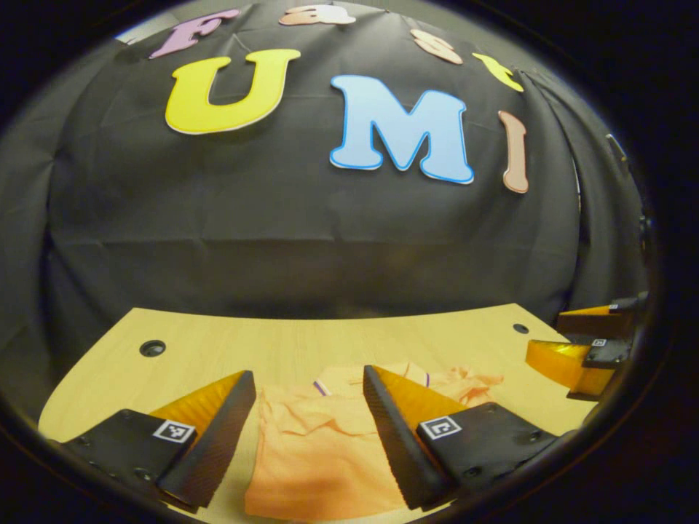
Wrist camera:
Q1. I need to know: is the surface at (494, 302) nearer the camera than the surface at (306, 290) is? Reply YES or NO.
A1. NO

Q2. Of the surface at (416, 107) and the surface at (166, 339), which one is farther from the camera?
A2. the surface at (416, 107)

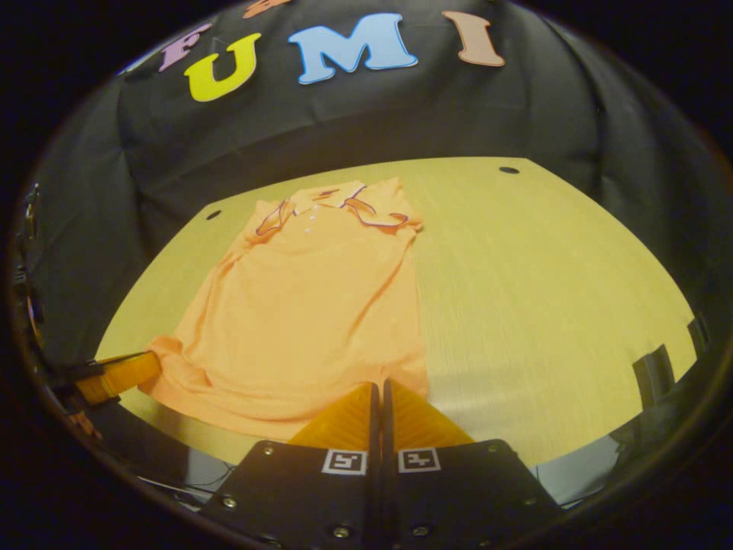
Q3. I need to know: is the surface at (211, 362) nearer the camera than the surface at (395, 153) is? Reply YES or NO.
A3. YES

Q4. Of the surface at (361, 202) and the surface at (525, 313), which one is farther from the camera?
A4. the surface at (361, 202)

